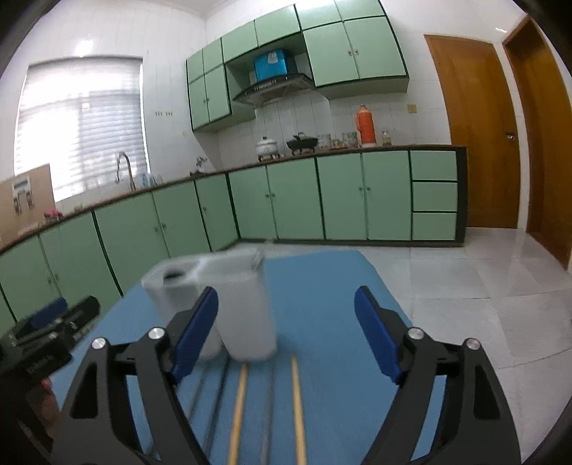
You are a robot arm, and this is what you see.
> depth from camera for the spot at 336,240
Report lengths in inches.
Approx. 71.1 in.
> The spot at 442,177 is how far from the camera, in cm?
Approx. 124.2 cm.
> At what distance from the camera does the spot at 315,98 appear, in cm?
Approx. 192.6 cm.
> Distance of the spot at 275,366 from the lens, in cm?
Approx. 22.5 cm.
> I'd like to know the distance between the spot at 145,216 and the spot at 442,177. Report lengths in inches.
Approx. 83.4 in.
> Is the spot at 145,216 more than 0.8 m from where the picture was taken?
Yes.
